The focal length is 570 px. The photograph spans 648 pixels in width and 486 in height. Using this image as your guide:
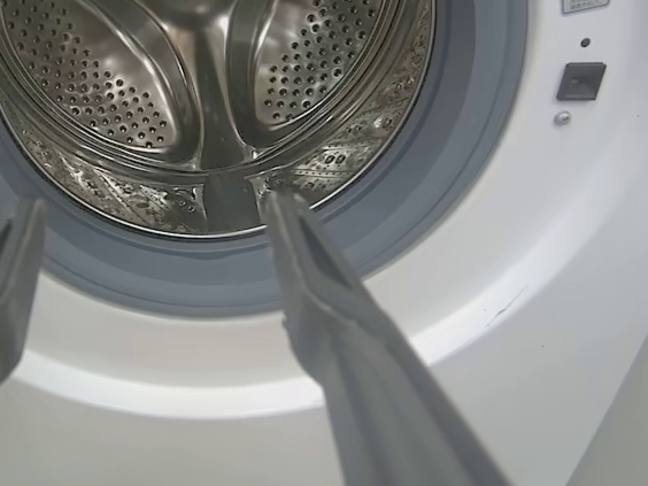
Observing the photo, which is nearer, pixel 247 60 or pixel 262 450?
pixel 262 450

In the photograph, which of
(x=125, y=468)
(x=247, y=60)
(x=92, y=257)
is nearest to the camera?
(x=92, y=257)

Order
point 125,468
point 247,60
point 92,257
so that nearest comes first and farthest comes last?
point 92,257, point 125,468, point 247,60

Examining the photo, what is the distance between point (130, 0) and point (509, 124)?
45.5cm

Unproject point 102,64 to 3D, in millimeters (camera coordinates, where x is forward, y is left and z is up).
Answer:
(652, 271, 222)

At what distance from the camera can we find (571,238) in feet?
1.330

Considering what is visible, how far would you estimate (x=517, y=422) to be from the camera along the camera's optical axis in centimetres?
50.0

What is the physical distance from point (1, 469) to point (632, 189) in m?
0.490

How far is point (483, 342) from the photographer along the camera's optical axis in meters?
0.439

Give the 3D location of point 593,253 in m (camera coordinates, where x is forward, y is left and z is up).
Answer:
(0.410, -0.163, -0.004)

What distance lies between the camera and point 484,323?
431 millimetres

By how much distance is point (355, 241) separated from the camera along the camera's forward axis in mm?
397

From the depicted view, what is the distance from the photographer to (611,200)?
39.0cm

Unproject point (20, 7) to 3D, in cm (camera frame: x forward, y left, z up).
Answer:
(59.2, 35.7, 28.2)

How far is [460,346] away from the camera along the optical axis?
0.437m

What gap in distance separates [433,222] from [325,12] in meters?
0.395

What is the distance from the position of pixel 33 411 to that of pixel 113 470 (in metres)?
0.091

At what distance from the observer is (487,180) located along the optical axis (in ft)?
1.278

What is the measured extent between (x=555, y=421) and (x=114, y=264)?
1.185ft

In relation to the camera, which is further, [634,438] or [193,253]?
[634,438]

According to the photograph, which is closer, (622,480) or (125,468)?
(125,468)

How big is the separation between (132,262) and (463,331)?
0.234m

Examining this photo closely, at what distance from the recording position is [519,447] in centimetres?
52.1
